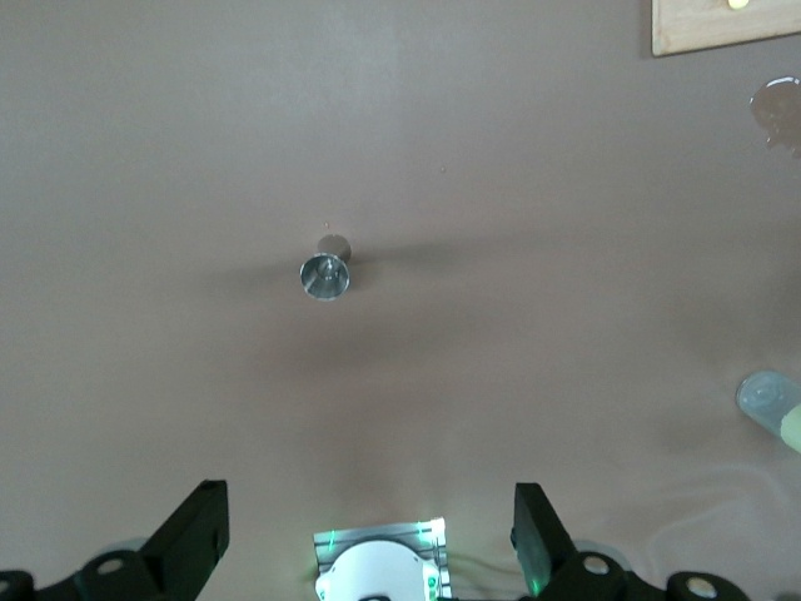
Is the small metal jigger at 326,271 right of the gripper or left of it?
(A) right (B) left
B
Along the line the hand is pointing, how far ahead of the fingertips does the small metal jigger at 326,271 lie?
(A) 324 millimetres (B) 190 millimetres
A
How far should the fingers shift up or down, in the wrist frame, to be in line with the small metal jigger at 326,271?
(A) down: 69 millimetres (B) up: 69 millimetres
B
